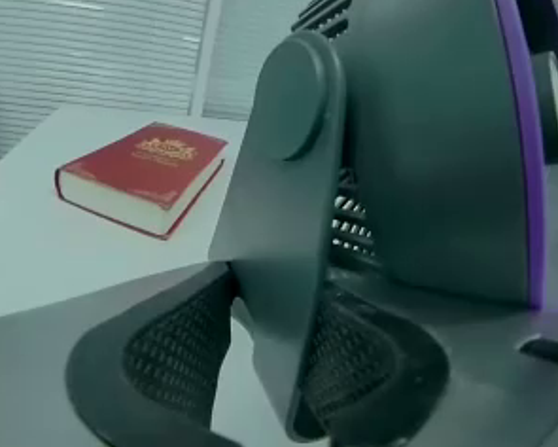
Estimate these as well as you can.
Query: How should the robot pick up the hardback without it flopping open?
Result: Grip it firmly across both covers near the spine so it stays shut.
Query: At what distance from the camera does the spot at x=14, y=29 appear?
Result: Approximately 44.5 centimetres
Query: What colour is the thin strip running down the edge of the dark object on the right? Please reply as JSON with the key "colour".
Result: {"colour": "purple"}
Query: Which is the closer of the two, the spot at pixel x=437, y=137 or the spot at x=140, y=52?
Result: The spot at pixel x=437, y=137
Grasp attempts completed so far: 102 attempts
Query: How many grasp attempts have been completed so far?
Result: So far, 102 grasp attempts have been completed.
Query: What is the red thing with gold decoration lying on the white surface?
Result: A thick hardcover book
